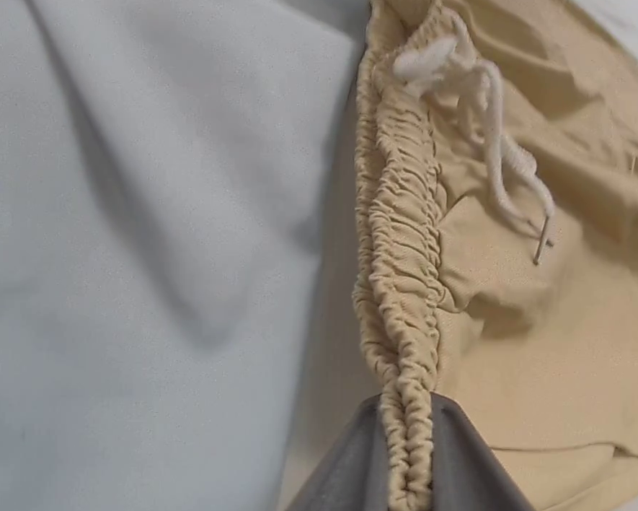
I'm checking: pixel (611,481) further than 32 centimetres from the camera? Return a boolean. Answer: False
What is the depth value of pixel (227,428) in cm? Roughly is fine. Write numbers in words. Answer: Ten centimetres.
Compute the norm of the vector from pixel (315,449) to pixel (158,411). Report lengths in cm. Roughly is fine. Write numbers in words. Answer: Five centimetres.
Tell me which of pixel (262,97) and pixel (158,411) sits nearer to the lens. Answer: Pixel (158,411).
